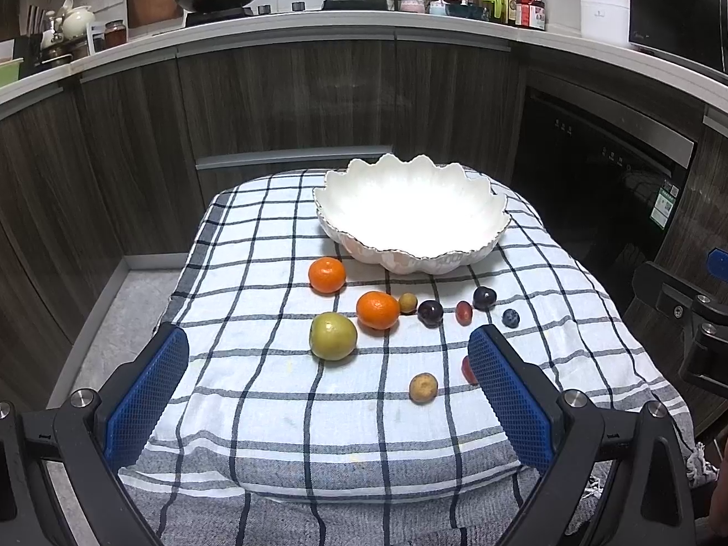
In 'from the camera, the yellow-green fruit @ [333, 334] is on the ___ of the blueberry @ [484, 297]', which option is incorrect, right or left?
right

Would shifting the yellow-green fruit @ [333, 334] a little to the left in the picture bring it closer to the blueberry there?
no

